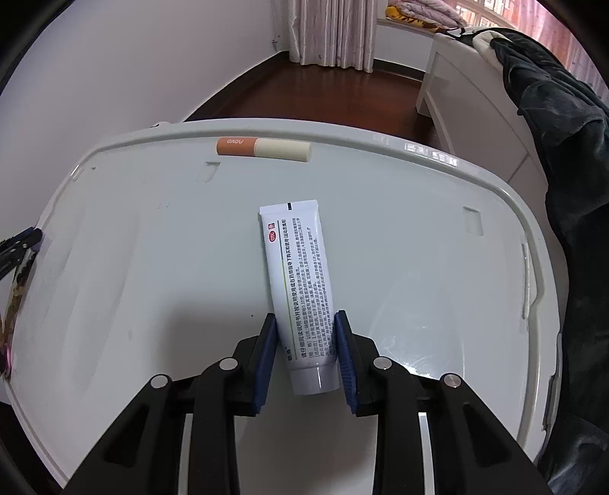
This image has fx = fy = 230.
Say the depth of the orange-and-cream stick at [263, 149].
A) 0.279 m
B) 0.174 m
B) 0.174 m
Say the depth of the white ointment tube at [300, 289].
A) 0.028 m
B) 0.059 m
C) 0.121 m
C) 0.121 m
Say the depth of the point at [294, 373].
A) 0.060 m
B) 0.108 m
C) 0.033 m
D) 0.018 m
B) 0.108 m
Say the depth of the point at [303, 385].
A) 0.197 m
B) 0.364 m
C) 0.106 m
C) 0.106 m
